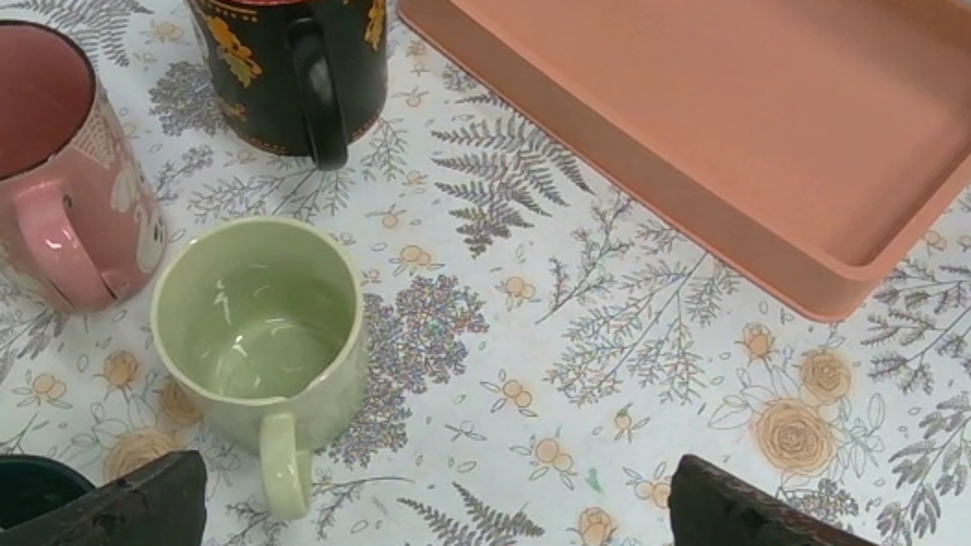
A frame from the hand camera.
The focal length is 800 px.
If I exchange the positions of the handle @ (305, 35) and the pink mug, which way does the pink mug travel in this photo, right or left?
Right.
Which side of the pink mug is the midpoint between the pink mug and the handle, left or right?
Right.
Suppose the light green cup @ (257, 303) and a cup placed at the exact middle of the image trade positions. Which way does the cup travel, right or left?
Left.
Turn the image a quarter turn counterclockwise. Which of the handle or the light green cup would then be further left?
The handle.
